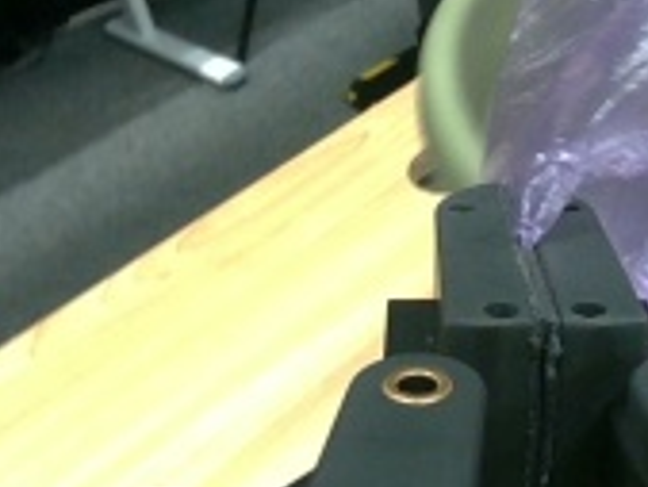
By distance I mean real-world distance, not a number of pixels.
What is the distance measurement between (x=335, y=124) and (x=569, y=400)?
166.8 centimetres

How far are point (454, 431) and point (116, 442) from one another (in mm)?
328

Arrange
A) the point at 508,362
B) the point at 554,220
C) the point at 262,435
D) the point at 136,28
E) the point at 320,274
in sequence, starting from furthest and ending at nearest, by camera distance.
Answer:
the point at 136,28, the point at 320,274, the point at 262,435, the point at 554,220, the point at 508,362

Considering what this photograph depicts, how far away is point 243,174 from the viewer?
1.649 m

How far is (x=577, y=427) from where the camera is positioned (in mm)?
81

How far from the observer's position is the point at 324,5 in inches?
84.88

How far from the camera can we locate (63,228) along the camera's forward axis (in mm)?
1622

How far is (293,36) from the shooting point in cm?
204.8

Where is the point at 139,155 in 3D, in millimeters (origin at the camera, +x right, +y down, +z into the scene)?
(-366, -180, 1766)

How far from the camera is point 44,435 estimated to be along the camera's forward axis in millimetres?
383

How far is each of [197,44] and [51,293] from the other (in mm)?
840

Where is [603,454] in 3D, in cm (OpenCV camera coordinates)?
(2.9, 2.2, 8.2)

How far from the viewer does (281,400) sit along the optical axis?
14.64 inches

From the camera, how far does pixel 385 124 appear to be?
20.62 inches

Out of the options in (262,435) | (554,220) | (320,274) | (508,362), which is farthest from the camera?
(320,274)

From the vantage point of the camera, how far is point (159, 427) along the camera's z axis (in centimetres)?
37.3

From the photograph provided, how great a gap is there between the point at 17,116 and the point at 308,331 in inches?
68.20

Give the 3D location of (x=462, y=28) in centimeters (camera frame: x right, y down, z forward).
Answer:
(3.2, -4.9, 18.8)

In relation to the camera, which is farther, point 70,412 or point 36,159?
point 36,159

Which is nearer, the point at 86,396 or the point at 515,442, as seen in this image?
the point at 515,442

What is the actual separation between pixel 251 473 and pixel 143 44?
1862 millimetres

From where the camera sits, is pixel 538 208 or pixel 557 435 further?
pixel 538 208

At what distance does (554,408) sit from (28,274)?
154.9cm
